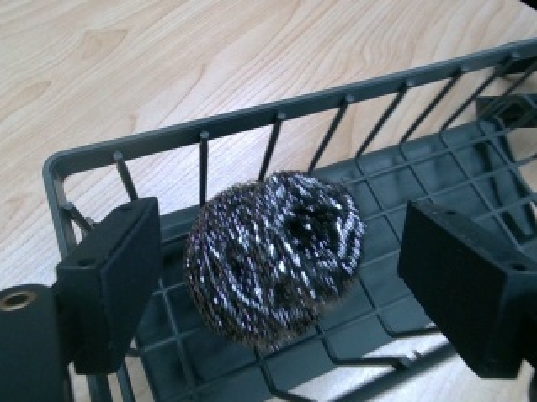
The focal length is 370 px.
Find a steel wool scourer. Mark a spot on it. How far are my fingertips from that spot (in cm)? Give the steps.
Where the fingertips would meet: pixel (277, 226), depth ~ 11.4 cm
Steel wool scourer: pixel (271, 253), depth ~ 10.0 cm
Ahead = object depth - fingertip depth = 10.0 - 11.4 = -1.4 cm
Right of the fingertips ~ -0.3 cm
Down from the fingertips ~ 0.6 cm
Distance = sqrt(ahead**2 + right**2 + down**2) = sqrt((-1.4)**2 + (-0.3)**2 + 0.6**2) = 1.6 cm
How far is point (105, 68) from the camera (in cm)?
24.7
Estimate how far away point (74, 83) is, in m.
0.239
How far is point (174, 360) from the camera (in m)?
0.150
